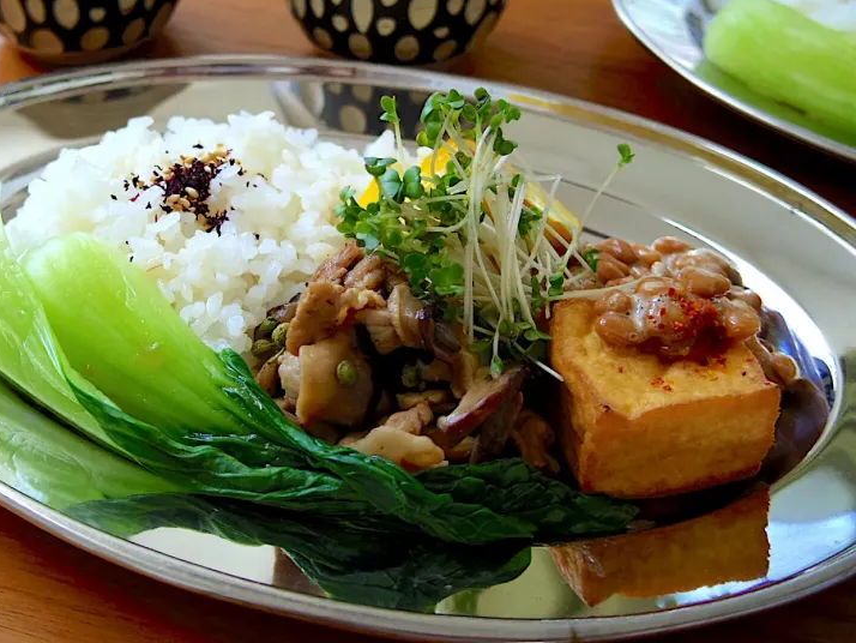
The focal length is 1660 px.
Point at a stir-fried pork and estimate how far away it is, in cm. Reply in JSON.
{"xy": [386, 371], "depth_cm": 38.8}
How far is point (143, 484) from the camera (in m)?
0.358
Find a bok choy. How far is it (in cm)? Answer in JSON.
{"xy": [194, 392], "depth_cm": 38.0}
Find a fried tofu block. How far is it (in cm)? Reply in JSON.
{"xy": [656, 413], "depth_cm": 36.1}
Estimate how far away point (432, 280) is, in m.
0.386
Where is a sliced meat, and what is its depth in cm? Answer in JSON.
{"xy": [397, 448], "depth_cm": 36.0}
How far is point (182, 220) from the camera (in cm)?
44.0
